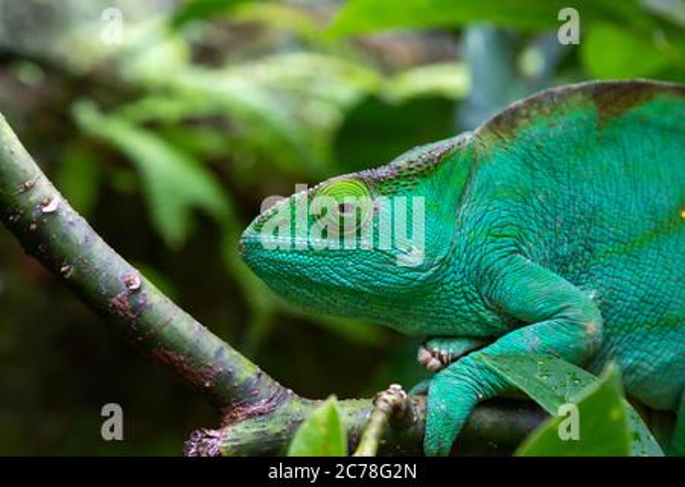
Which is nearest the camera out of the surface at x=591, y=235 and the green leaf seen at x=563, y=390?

green leaf seen at x=563, y=390

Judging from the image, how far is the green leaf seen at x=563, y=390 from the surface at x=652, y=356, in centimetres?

8.9

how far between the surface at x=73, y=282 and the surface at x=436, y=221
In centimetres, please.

13.2

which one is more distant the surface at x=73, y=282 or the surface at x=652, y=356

surface at x=652, y=356

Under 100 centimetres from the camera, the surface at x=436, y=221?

Yes

